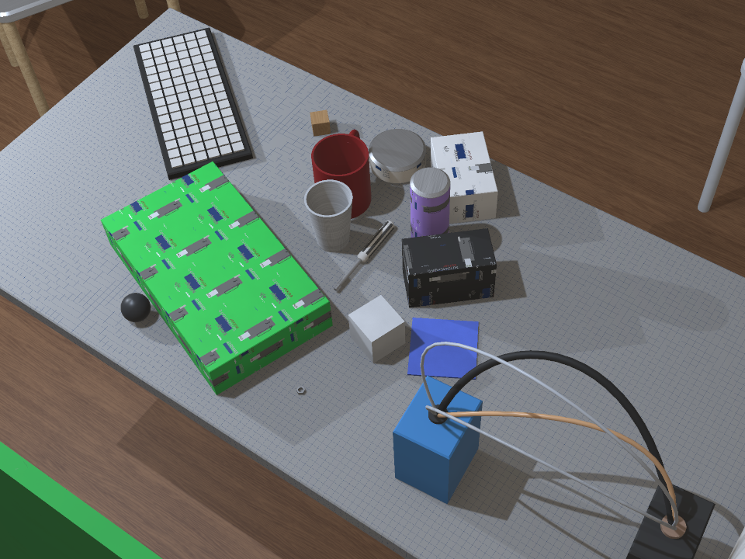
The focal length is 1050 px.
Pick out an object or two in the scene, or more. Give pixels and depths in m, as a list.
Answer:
- ball (135, 307): 1.397 m
- mug (344, 161): 1.529 m

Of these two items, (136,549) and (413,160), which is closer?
(136,549)

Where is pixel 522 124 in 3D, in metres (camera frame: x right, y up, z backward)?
(0.386, 0.398, -2.700)

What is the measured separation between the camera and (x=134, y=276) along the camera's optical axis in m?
1.451

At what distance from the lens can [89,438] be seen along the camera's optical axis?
222.2 cm

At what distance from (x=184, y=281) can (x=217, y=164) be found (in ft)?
0.841

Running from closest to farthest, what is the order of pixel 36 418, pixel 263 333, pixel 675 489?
pixel 675 489
pixel 263 333
pixel 36 418

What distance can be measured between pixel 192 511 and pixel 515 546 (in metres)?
1.051

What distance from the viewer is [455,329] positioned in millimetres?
1396

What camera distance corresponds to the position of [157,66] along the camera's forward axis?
1.695 m

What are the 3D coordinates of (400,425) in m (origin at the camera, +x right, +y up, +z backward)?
(0.031, -0.164, -1.181)

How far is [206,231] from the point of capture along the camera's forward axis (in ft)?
4.720

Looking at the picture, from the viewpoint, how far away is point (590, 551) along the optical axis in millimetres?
1215

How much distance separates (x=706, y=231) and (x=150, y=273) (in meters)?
1.530

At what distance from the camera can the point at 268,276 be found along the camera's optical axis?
54.75 inches

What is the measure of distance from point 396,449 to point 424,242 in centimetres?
30.7

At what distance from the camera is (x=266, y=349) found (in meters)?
1.352

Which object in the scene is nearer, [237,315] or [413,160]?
[237,315]
